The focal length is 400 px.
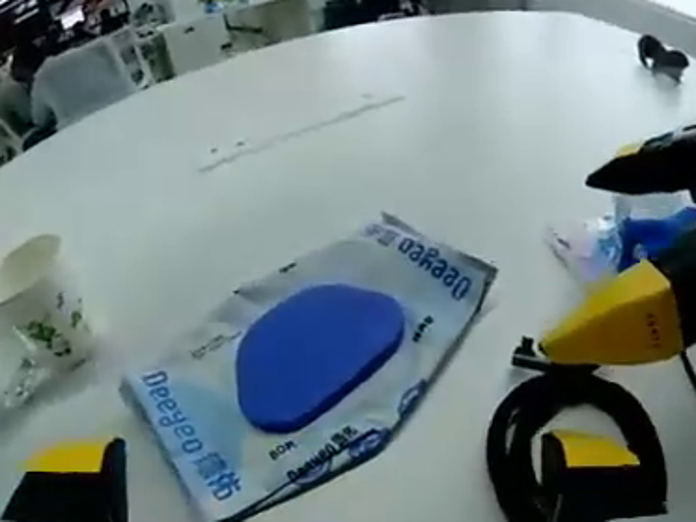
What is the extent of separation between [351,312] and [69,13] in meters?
6.614

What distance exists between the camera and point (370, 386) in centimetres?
21.0

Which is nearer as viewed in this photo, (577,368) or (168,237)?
(577,368)

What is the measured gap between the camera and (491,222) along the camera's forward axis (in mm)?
307

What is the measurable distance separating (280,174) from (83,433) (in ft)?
0.988

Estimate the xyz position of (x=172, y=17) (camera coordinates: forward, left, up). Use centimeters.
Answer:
(416.6, 226.5, 329.3)

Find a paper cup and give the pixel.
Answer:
(41, 304)

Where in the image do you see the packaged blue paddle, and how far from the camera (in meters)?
[318,360], 0.216 meters

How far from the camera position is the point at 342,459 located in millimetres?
178

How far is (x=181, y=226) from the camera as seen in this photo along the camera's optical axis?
1.146 feet

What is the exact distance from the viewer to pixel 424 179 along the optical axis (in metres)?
0.361

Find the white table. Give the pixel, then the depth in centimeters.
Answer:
(467,133), 42.8 centimeters

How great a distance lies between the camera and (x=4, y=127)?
158.5 centimetres

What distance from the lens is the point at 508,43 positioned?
78.4cm

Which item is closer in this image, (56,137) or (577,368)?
(577,368)

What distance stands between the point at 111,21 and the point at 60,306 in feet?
20.648

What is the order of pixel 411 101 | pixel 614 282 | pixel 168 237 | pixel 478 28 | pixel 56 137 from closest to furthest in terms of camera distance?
pixel 614 282, pixel 168 237, pixel 411 101, pixel 56 137, pixel 478 28

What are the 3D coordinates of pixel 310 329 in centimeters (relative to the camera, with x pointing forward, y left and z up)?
(23.2, 2.2, -4.0)

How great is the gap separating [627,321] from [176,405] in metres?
0.219

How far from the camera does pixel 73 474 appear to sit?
68 mm
